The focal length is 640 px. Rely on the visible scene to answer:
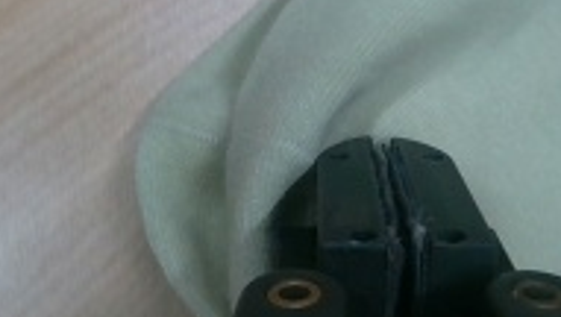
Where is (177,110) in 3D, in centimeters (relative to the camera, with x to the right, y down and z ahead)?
(-1.7, -0.8, 10.7)

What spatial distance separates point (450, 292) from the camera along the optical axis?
0.07m

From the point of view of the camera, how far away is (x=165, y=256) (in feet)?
0.33

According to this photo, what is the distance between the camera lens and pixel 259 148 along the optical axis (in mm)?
95

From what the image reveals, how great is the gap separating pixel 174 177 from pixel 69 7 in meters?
0.05

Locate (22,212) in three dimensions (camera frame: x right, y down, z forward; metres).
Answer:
(-0.043, 0.009, 0.110)

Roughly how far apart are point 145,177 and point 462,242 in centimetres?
5.4

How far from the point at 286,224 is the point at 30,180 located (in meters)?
0.05

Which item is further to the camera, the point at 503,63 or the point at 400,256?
the point at 503,63

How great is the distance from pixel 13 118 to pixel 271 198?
0.171 feet

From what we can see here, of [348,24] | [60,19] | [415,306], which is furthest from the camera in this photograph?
[60,19]

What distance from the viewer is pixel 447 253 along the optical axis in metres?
0.07

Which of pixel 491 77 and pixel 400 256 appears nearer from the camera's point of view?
pixel 400 256

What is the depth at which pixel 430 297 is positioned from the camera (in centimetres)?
7.4

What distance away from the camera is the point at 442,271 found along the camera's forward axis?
74mm

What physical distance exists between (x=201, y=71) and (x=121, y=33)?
0.02 metres

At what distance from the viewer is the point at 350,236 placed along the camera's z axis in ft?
0.25

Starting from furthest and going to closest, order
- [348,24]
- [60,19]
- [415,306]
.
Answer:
[60,19]
[348,24]
[415,306]

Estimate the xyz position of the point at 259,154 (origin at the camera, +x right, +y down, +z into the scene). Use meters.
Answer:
(-0.003, -0.001, 0.095)

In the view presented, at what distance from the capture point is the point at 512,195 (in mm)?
101

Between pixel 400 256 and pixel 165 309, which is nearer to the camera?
pixel 400 256

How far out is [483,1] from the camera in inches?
4.27
